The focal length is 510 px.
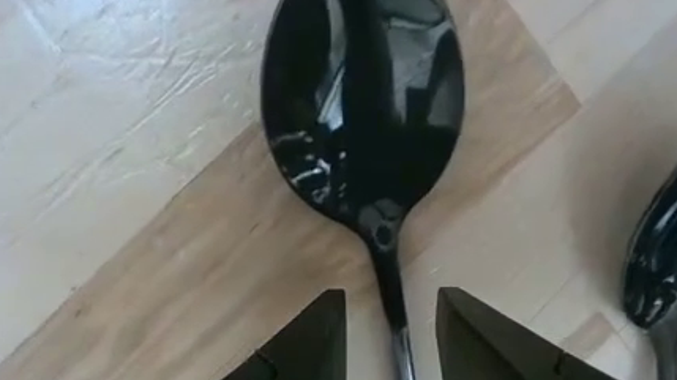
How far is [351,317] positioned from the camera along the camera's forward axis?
115 millimetres

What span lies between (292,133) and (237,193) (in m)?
0.02

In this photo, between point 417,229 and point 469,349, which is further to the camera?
point 417,229

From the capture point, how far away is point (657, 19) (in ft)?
0.37

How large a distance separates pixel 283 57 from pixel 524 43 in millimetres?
54

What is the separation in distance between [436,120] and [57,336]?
0.09 metres

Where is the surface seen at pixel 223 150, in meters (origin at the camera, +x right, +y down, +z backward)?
(-0.023, -0.008, -0.105)

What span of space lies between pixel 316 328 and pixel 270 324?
0.03 meters

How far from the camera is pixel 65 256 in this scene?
0.10 metres

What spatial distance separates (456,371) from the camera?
0.292ft

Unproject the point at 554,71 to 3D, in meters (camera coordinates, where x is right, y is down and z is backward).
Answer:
(0.048, -0.026, -0.113)

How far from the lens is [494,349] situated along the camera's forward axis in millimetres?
74

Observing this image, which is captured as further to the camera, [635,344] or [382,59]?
[635,344]

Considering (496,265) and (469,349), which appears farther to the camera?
(496,265)

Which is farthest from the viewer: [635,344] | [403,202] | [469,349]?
[635,344]

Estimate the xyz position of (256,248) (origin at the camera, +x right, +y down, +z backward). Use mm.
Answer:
(-17, 13, -109)

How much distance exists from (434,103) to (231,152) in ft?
0.14

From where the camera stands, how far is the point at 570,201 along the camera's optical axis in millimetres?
118

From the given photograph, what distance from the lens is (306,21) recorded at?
90 millimetres

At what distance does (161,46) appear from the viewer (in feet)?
0.33

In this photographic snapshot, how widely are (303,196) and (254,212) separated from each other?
0.01 metres

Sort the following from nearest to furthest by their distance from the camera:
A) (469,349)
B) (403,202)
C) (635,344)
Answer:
1. (469,349)
2. (403,202)
3. (635,344)

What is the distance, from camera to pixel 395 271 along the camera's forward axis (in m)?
0.11
